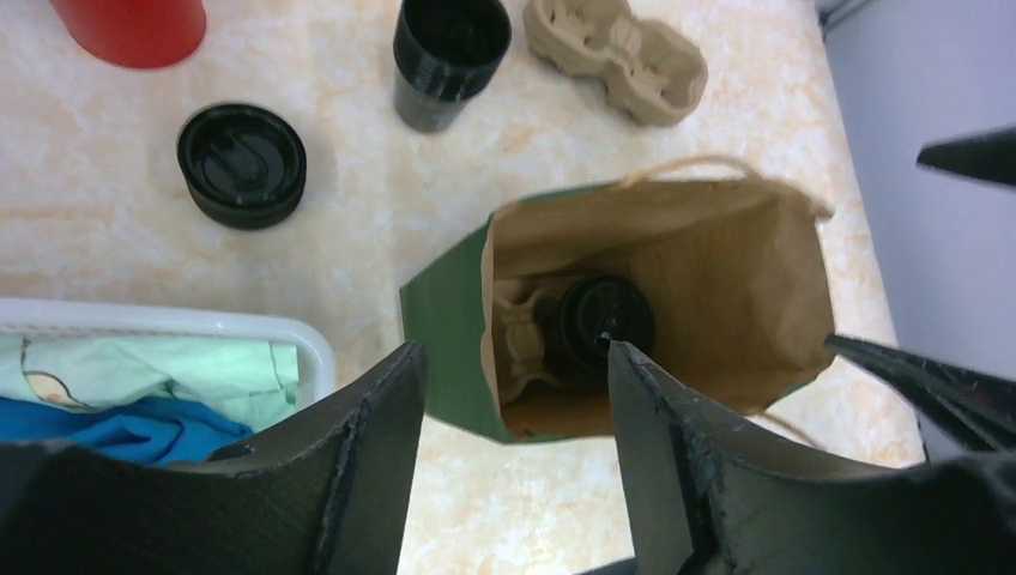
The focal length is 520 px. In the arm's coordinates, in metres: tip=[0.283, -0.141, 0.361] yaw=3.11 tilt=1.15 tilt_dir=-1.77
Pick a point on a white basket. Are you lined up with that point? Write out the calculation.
White basket: at (30, 316)
Spot straight below the gripper: (377, 396)
Error right in the picture ≈ -0.215 m
Error up in the picture ≈ 0.038 m
Picture right, in the arm's axes = (cos(yaw), sin(yaw)) = (cos(3.11), sin(3.11)) = (-1.000, 0.032)
Picture up, in the arm's axes = (-sin(yaw), cos(yaw)) = (-0.032, -1.000)
Move = error right · picture right + error up · picture up = -0.215 · (-1.000, 0.032) + 0.038 · (-0.032, -1.000) = (0.214, -0.045) m
New position = tip + move = (0.283, -0.141) + (0.214, -0.045) = (0.497, -0.186) m
Length of the move = √(0.214² + (-0.045)²) = 0.219 m
Lined up (within 0.02 m)? 0.219 ≥ 0.02, so no
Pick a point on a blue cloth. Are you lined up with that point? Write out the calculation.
Blue cloth: at (153, 431)
Spot straight below the gripper: (377, 396)
Error right in the picture ≈ -0.145 m
Error up in the picture ≈ -0.029 m
Picture right, in the arm's axes = (cos(yaw), sin(yaw)) = (cos(3.11), sin(3.11)) = (-1.000, 0.032)
Picture up, in the arm's axes = (-sin(yaw), cos(yaw)) = (-0.032, -1.000)
Move = error right · picture right + error up · picture up = -0.145 · (-1.000, 0.032) + (-0.029) · (-0.032, -1.000) = (0.146, 0.024) m
New position = tip + move = (0.283, -0.141) + (0.146, 0.024) = (0.429, -0.117) m
Length of the move = √(0.146² + 0.024²) = 0.148 m
Lined up (within 0.02 m)? 0.148 ≥ 0.02, so no
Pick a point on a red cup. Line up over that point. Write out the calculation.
Red cup: at (135, 32)
Spot straight below the gripper: (377, 396)
Error right in the picture ≈ -0.212 m
Error up in the picture ≈ 0.273 m
Picture right, in the arm's axes = (cos(yaw), sin(yaw)) = (cos(3.11), sin(3.11)) = (-1.000, 0.032)
Picture up, in the arm's axes = (-sin(yaw), cos(yaw)) = (-0.032, -1.000)
Move = error right · picture right + error up · picture up = -0.212 · (-1.000, 0.032) + 0.273 · (-0.032, -1.000) = (0.203, -0.280) m
New position = tip + move = (0.283, -0.141) + (0.203, -0.280) = (0.486, -0.421) m
Length of the move = √(0.203² + (-0.280)²) = 0.346 m
Lined up already (within 0.02 m)? 0.346 ≥ 0.02, so no
